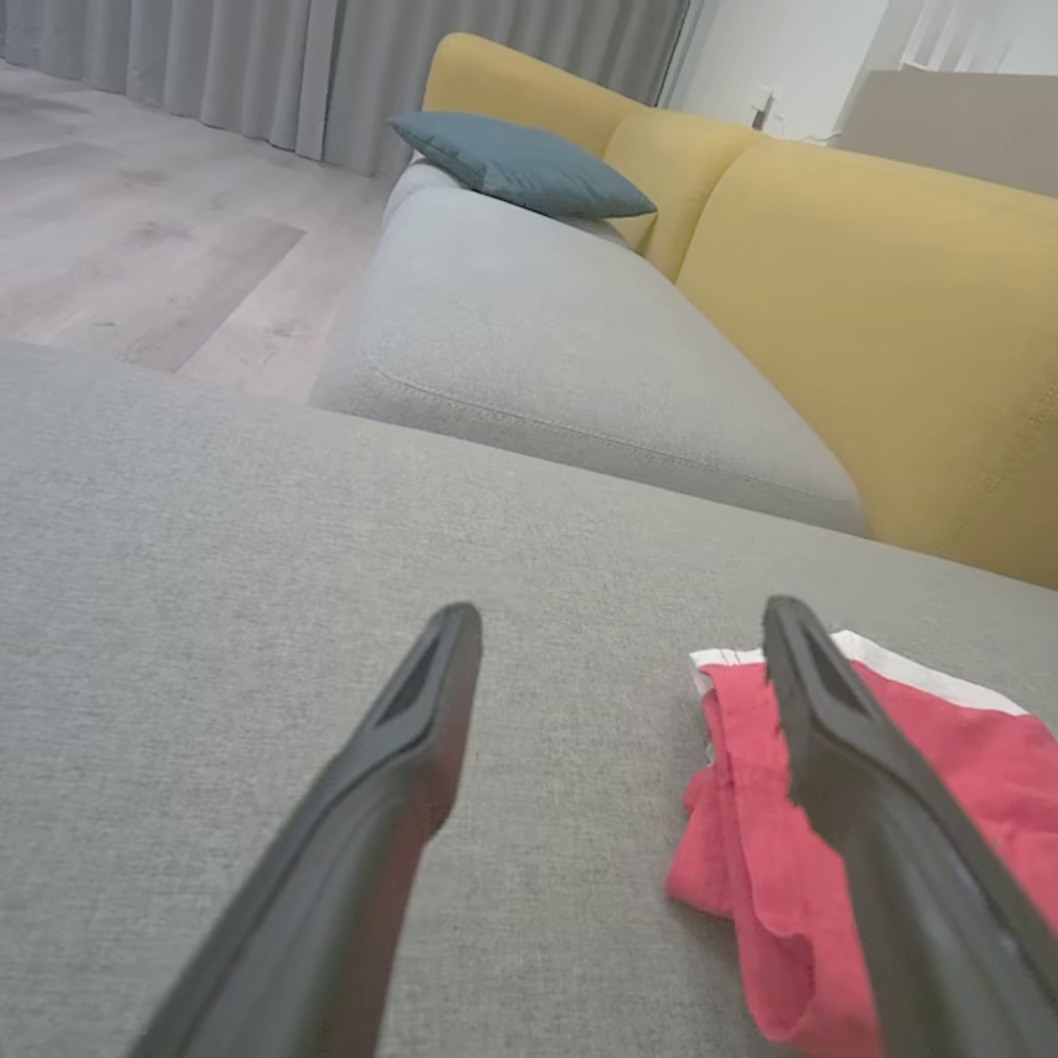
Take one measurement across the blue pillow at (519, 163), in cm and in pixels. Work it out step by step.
Actual size ≈ 65.2 cm
Edge pixels: (391, 119), (653, 209)
Size in the image = √((653 − 391)² + (209 − 119)²) = 277 px
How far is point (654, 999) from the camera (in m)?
0.192
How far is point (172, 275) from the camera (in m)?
1.482
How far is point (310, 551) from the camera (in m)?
0.291
